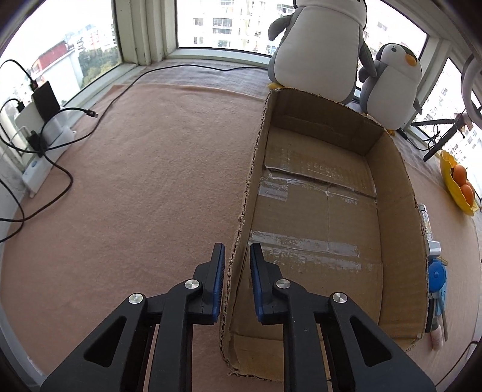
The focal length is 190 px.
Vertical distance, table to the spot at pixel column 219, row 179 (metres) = 0.00
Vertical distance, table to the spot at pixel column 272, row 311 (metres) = 0.08
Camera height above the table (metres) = 0.15
